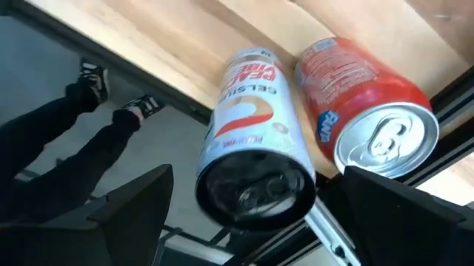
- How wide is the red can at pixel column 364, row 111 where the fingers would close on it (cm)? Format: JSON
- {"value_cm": 5.7}
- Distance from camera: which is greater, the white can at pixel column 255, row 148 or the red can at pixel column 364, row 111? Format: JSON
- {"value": "red can"}
